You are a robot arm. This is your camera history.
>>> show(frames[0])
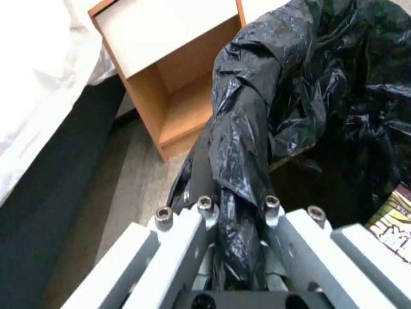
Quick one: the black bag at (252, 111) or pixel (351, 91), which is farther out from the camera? pixel (351, 91)
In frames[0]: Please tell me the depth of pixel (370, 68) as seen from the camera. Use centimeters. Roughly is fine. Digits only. 18
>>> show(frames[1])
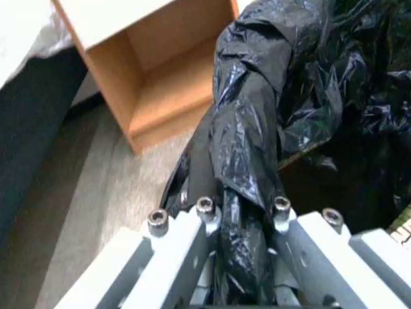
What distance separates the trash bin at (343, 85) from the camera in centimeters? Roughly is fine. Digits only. 18
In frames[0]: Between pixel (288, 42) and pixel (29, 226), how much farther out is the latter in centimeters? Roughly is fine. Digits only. 24
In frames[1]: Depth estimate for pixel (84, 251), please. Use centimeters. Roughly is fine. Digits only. 60
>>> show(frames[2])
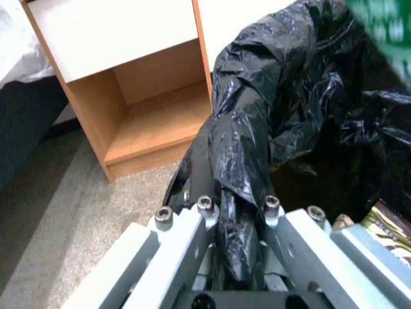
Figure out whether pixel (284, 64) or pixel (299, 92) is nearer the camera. pixel (284, 64)
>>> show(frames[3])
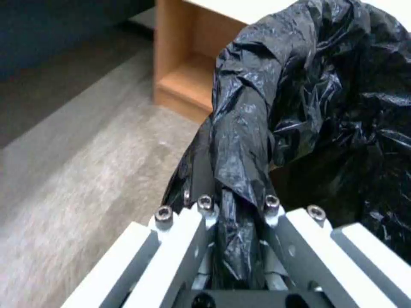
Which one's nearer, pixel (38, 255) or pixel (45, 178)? pixel (38, 255)
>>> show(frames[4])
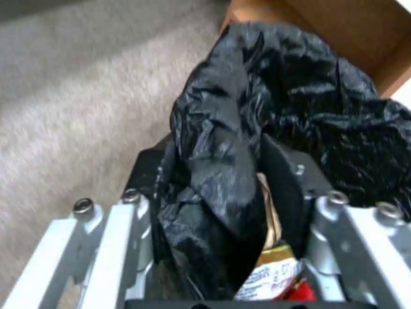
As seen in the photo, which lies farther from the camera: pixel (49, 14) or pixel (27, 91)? pixel (49, 14)
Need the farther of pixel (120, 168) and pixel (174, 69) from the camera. pixel (174, 69)
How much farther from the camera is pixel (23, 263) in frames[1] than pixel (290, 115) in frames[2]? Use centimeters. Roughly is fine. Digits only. 50
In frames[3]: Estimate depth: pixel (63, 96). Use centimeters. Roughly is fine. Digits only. 70
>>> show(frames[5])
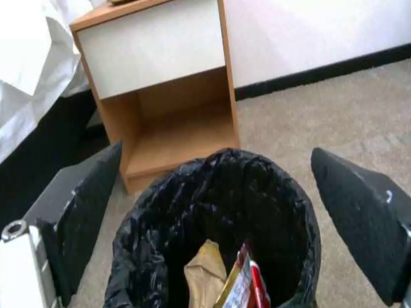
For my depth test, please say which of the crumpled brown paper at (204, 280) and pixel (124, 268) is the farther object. crumpled brown paper at (204, 280)
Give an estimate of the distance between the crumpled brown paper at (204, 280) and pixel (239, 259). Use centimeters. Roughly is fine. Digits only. 7
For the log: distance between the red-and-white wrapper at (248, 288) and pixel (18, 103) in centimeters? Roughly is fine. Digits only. 49
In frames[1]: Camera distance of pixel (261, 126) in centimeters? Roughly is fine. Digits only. 11
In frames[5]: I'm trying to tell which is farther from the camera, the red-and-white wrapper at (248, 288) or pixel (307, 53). pixel (307, 53)
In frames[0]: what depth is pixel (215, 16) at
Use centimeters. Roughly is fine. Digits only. 57
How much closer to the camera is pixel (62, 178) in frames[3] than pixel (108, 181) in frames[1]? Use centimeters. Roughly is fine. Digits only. 22
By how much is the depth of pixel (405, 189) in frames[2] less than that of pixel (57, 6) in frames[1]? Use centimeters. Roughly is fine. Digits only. 34
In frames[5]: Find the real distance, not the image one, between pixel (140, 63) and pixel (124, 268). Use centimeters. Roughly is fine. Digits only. 46
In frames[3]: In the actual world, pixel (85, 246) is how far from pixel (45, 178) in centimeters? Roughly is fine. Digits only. 19
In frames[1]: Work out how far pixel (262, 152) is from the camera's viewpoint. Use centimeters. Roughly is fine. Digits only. 10
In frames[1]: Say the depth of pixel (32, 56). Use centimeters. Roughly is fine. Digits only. 55
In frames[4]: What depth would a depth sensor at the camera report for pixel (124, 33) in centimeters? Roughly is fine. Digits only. 54
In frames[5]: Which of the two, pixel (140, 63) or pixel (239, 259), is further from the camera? pixel (140, 63)
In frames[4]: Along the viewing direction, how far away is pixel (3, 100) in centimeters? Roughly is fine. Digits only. 37
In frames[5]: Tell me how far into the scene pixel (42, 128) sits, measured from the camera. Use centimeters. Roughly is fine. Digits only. 59
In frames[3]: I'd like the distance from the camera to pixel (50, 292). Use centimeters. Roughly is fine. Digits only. 36
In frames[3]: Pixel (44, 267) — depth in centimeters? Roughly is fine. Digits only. 38
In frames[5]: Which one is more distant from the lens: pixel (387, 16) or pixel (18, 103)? pixel (387, 16)
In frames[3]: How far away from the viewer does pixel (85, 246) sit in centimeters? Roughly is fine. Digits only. 42
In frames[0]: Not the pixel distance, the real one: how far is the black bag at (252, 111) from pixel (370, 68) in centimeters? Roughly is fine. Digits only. 14
